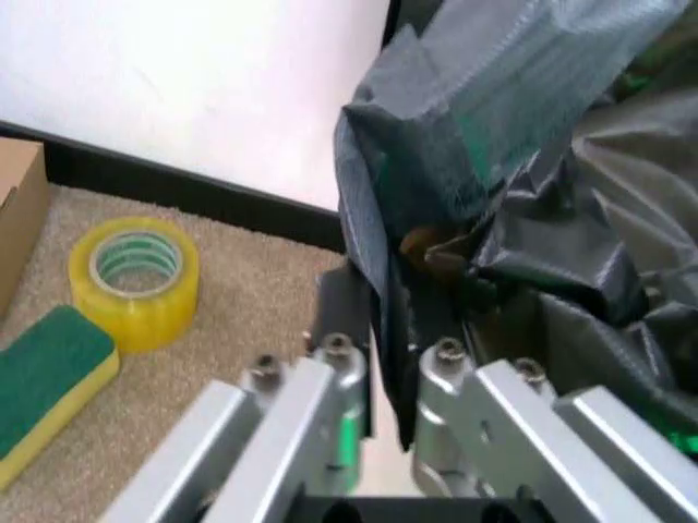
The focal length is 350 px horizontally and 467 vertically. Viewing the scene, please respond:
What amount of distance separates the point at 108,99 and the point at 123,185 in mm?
83

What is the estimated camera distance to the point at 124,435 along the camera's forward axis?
29.7cm

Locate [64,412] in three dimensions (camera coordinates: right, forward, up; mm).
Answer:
(-231, 284, -90)

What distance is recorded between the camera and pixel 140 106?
420mm

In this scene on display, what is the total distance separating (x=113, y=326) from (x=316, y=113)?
0.29 meters

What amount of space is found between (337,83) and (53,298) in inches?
13.97

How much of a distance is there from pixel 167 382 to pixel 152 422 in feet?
0.11

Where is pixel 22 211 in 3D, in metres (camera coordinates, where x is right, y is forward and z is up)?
(-0.340, 0.363, 0.042)

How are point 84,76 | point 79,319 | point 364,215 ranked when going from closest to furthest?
point 364,215
point 79,319
point 84,76

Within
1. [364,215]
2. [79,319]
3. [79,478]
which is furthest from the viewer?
[79,319]

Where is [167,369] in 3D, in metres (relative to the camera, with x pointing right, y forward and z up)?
(-0.178, 0.346, -0.077)

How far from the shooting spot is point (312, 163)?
0.48 meters

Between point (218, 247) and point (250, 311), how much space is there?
9.2 cm

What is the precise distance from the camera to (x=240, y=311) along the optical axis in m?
0.42

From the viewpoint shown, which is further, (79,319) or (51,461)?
(79,319)

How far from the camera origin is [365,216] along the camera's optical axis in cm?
11.4

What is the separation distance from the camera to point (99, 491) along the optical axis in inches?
10.32

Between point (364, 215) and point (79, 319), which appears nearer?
point (364, 215)

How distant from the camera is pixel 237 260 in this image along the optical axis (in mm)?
465

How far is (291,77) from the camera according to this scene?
42.2 cm

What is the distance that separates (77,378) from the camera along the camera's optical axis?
0.964 ft

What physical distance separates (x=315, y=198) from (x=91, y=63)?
0.941ft

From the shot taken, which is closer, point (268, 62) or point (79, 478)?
point (79, 478)
